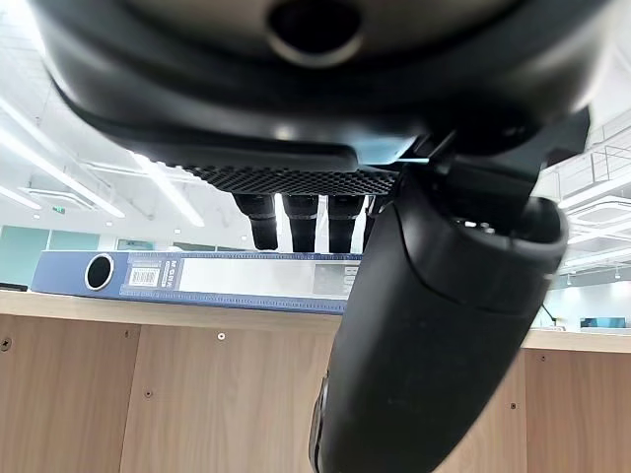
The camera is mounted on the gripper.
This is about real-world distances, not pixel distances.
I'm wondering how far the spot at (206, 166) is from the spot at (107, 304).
22 centimetres

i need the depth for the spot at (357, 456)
7 centimetres

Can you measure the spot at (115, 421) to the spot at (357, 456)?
46 centimetres

